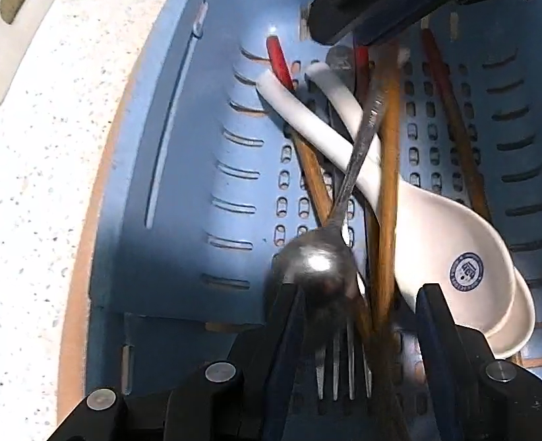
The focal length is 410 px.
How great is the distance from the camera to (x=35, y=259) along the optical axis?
0.21m

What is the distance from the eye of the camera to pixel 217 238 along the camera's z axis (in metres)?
0.18

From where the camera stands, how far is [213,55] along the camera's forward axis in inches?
6.98

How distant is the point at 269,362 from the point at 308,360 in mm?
86

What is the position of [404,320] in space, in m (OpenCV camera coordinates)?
(0.054, 0.043, 0.160)

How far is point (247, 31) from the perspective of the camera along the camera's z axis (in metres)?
0.21

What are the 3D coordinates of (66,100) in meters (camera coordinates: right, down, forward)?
(-0.145, -0.077, 0.247)

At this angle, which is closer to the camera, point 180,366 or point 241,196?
point 180,366

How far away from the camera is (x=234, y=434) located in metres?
0.07

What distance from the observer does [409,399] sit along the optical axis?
0.15m

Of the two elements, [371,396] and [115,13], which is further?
[115,13]

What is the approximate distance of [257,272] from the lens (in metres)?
0.18

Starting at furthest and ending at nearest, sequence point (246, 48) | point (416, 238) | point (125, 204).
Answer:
point (246, 48), point (416, 238), point (125, 204)

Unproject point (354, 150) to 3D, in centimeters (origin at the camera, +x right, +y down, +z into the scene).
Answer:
(3.5, -3.0, 16.8)

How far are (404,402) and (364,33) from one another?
15.1 centimetres

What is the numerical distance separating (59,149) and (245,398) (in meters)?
0.22

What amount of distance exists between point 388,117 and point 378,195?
0.04 m

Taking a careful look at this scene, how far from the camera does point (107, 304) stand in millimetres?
113

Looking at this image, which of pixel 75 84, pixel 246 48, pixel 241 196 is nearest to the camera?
pixel 241 196

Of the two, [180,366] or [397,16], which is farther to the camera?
[180,366]

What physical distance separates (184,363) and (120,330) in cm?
4.3

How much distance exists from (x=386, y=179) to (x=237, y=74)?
0.334ft

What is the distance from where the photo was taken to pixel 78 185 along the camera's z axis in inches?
8.76
